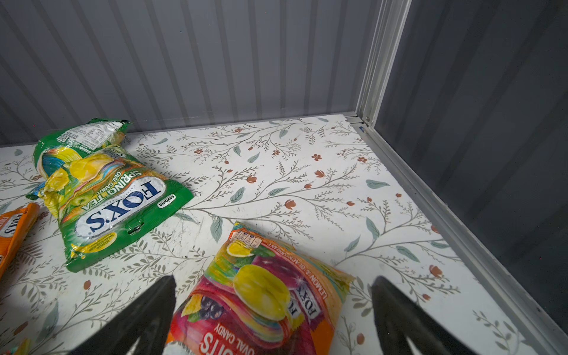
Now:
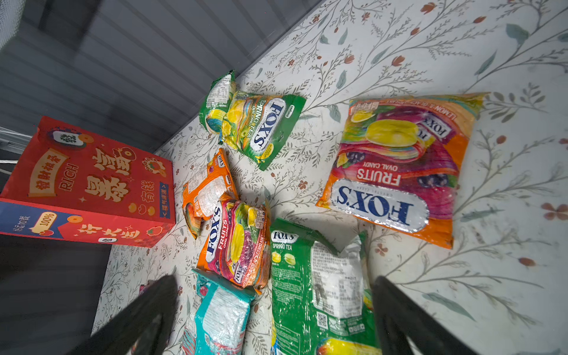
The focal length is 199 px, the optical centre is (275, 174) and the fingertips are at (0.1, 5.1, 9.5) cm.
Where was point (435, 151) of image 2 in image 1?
[301, 340]
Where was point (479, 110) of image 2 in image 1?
[345, 294]
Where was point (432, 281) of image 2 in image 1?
out of view
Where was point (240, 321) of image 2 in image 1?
out of view
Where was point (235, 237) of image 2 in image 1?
out of view
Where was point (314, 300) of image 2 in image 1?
out of view
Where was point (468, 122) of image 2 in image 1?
[336, 308]
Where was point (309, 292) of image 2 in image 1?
out of view
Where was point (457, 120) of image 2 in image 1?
[327, 302]
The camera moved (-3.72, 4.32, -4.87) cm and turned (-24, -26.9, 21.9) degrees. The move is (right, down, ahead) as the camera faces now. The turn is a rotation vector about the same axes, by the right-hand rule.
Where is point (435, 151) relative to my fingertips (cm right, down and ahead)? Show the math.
In image 1: (301, 340)
Lens distortion: small, but non-square pixels can throw off triangulation
Depth ≈ 19.3 cm
Right of the camera ≈ 15.6 cm
Down from the camera ≈ -2.0 cm
From the fingertips = (right, down, depth) - fingertips = (15.6, -2.0, 19.3) - (0.1, 5.1, 9.5) = (15.5, -7.1, 9.8) cm
Between the fingers? no
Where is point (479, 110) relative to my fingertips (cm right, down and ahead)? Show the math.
In image 1: (345, 294)
Lens distortion: small, but non-square pixels can throw off triangulation
Depth ≈ 18.9 cm
Right of the camera ≈ 19.5 cm
Down from the camera ≈ -5.7 cm
From the fingertips = (right, down, depth) - fingertips = (19.5, -5.7, 18.9) - (0.1, 5.1, 9.5) = (19.4, -10.8, 9.4) cm
Between the fingers? no
